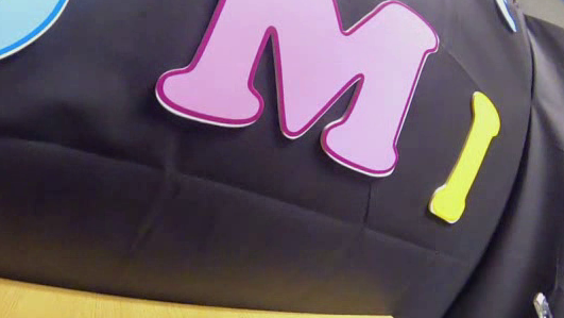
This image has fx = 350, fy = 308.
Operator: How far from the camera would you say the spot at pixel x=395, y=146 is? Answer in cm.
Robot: about 46.3 centimeters
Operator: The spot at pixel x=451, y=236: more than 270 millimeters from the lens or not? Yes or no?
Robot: yes
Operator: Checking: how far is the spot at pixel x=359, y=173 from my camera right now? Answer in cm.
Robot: about 45.8 centimeters
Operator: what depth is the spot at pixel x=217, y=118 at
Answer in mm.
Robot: about 350 millimeters
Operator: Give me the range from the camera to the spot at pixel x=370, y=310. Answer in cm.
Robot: about 62.5 centimeters
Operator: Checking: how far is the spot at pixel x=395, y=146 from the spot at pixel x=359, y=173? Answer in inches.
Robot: about 2.8 inches
